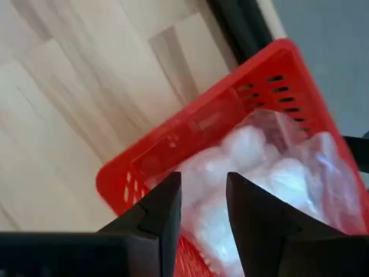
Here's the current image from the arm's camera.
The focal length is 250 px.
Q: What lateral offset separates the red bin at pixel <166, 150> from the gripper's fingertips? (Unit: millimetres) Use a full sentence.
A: The arm's lateral step to align the jaws with the red bin at pixel <166, 150> is 20 millimetres to the left.
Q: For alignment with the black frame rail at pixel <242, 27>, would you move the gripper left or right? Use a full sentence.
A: In this image, the black frame rail at pixel <242, 27> sits on the gripper's right.
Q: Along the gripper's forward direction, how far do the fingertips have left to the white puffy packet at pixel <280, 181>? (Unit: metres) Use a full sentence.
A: Measured along the approach axis, the fingertips are short of the white puffy packet at pixel <280, 181> by 0.02 metres.
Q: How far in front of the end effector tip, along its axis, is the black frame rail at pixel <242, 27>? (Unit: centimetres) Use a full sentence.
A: In the gripper's forward direction, the gap from the tips to the black frame rail at pixel <242, 27> measures 8 centimetres.
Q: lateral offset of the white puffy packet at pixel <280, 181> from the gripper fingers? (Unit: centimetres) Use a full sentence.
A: The lateral offset of the white puffy packet at pixel <280, 181> from the gripper fingertips is 4 centimetres to the right.
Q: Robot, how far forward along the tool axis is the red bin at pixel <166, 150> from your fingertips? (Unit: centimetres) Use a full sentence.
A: Ignoring sideways offset, the red bin at pixel <166, 150> is ahead of the fingertips along the tool axis by 6 centimetres.
